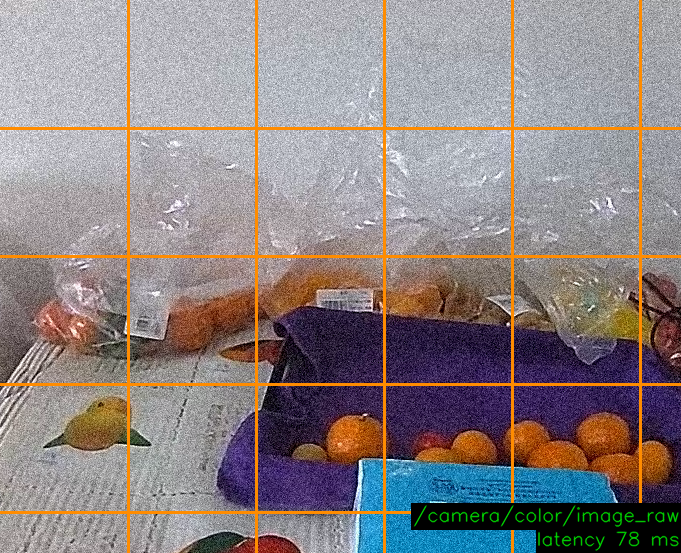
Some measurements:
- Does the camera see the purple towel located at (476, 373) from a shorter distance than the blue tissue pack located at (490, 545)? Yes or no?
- no
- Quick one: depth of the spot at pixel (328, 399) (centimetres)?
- 46.6 cm
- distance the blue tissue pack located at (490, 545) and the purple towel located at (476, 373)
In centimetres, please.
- 25.4 cm
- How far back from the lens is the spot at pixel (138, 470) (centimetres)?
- 38.7 cm
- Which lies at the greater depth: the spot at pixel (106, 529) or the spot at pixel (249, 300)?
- the spot at pixel (249, 300)
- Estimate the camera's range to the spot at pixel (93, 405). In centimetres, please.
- 44.9 cm
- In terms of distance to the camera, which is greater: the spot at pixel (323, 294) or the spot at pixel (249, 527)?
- the spot at pixel (323, 294)
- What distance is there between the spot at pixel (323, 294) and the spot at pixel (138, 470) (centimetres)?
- 24.2 cm
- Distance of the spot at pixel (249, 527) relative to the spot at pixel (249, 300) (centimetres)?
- 26.4 cm
